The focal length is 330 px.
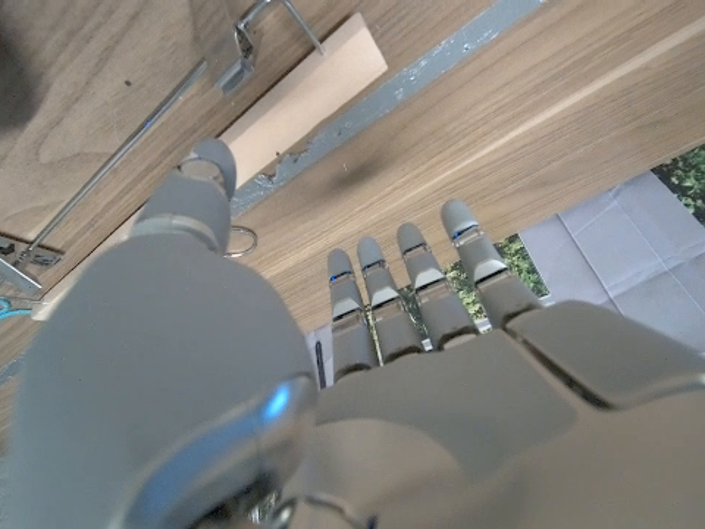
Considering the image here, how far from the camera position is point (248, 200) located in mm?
256

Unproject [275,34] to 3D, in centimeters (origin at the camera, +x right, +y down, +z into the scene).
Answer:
(-4.0, -10.8, 17.0)

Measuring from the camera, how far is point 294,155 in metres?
0.23

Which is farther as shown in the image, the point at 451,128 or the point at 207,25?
the point at 451,128

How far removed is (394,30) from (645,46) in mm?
190

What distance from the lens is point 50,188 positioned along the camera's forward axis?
8.14 inches

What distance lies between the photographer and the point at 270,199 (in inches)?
10.30

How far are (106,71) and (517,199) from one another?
13.90 inches

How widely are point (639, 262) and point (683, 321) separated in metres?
0.06

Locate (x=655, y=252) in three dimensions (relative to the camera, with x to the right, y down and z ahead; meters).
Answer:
(0.314, -0.011, 0.345)

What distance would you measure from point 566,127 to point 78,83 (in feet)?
1.12

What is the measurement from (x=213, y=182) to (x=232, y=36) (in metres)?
0.08

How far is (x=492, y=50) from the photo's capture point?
208 mm

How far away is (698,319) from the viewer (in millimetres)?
310

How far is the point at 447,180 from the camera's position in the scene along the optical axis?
29.6 centimetres

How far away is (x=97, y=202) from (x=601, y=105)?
388 mm

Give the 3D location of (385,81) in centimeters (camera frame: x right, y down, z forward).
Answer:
(2.0, -10.4, 20.6)

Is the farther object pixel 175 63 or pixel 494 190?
pixel 494 190

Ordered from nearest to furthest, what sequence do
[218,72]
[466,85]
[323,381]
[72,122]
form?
[218,72] → [72,122] → [466,85] → [323,381]

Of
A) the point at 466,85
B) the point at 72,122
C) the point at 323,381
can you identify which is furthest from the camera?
the point at 323,381

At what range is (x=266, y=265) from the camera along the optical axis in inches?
13.18

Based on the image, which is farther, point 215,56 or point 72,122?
point 72,122

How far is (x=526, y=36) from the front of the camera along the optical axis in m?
0.21
